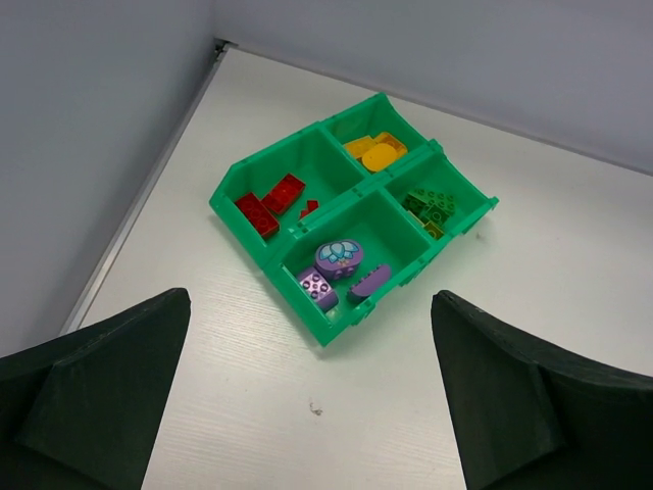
- Looking down the gripper's axis, how far ahead of the tips is the purple lego at pixel <339, 259>, in m? Leave out the unit.
= 0.230
- Is the curved purple brick at pixel <378, 278> to the gripper's left or to its right?
= right
- How far are the tips of the gripper jaws from the green tray at pixel <361, 209>, in m? Leave out the unit.
= 0.389
- left or right of the jaws: the purple lego at pixel <339, 259>
= right
- how far in front of the tool tip is the curved purple brick at pixel <378, 278>, along the approach
(in m) Leave out the unit.
= 0.210
